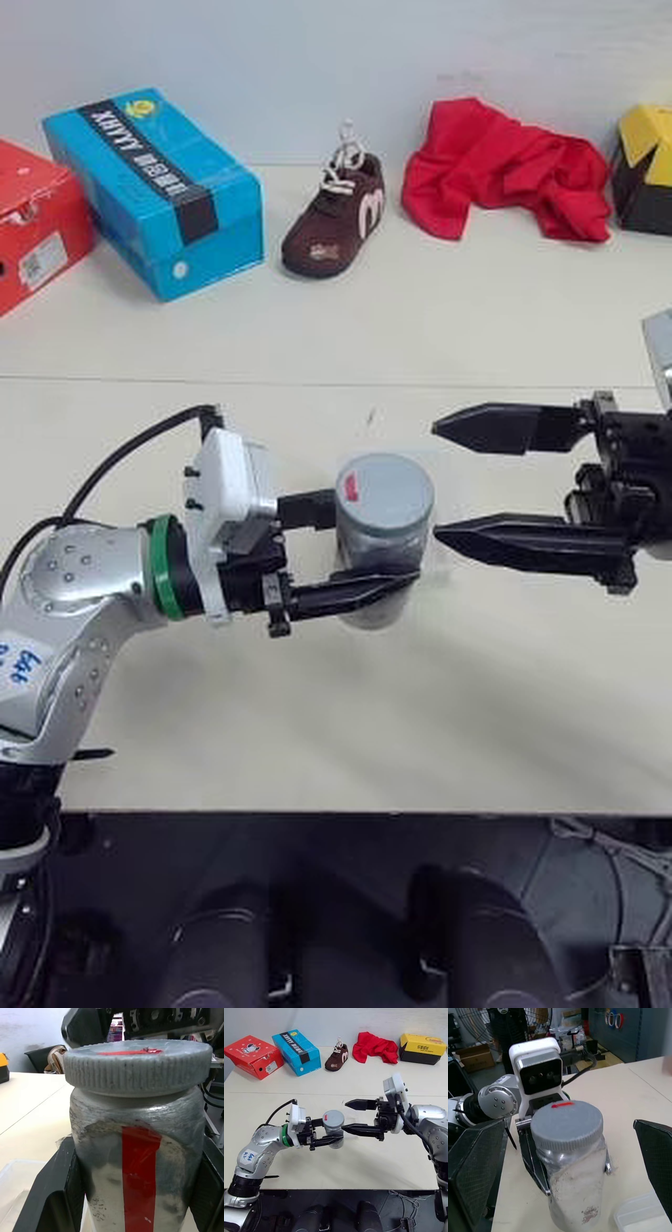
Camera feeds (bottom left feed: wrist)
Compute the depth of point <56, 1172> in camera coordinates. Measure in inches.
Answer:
2.5 in.
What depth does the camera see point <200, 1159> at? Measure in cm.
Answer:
6.7 cm.
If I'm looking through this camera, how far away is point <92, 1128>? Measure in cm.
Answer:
5.9 cm.
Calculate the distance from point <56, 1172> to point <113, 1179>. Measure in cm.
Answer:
2.0 cm.
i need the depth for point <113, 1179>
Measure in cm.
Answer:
6.4 cm.
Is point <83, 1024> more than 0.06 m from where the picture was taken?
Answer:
Yes.
